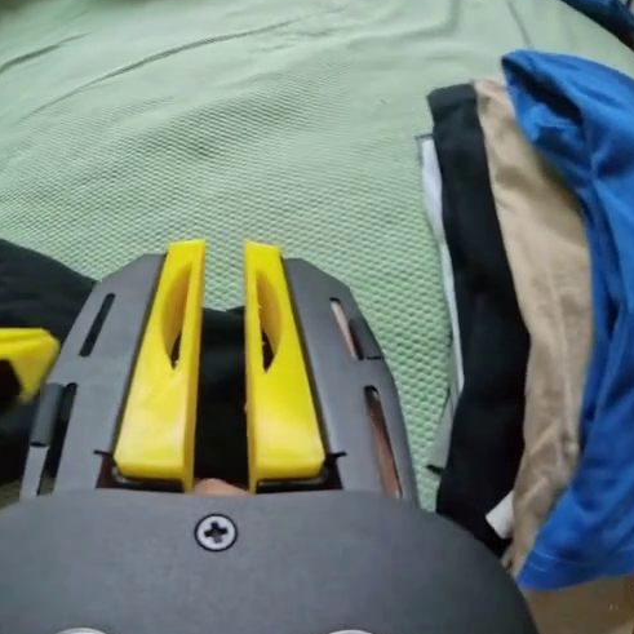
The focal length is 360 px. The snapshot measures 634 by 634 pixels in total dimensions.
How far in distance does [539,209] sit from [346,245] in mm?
141

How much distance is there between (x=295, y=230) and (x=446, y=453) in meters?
0.191

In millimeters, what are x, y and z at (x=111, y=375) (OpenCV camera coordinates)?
(-43, 14, 68)

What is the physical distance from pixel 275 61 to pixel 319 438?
1.480 feet

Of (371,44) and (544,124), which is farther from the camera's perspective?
(371,44)

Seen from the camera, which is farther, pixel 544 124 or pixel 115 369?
pixel 544 124

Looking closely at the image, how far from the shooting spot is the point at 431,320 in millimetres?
251

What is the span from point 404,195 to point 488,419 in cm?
18.6

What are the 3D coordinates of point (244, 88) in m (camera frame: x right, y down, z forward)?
(-0.072, -0.254, 0.344)

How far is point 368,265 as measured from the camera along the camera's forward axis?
0.871 feet

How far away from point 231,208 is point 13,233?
23.0cm

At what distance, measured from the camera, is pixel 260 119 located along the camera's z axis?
1.075 feet

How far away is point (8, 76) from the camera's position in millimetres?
394

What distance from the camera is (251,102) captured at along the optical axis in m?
0.333

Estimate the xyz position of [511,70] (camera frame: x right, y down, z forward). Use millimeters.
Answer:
(123, -134, 167)

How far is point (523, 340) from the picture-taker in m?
0.184

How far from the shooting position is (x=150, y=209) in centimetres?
28.3

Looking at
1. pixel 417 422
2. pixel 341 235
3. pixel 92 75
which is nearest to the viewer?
pixel 417 422

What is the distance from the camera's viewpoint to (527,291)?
0.151 m

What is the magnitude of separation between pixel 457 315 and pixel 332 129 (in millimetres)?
214

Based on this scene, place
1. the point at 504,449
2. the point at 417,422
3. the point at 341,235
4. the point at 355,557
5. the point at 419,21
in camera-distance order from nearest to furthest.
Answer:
1. the point at 355,557
2. the point at 504,449
3. the point at 417,422
4. the point at 341,235
5. the point at 419,21

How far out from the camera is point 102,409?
6.2cm

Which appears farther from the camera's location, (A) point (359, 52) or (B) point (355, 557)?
(A) point (359, 52)
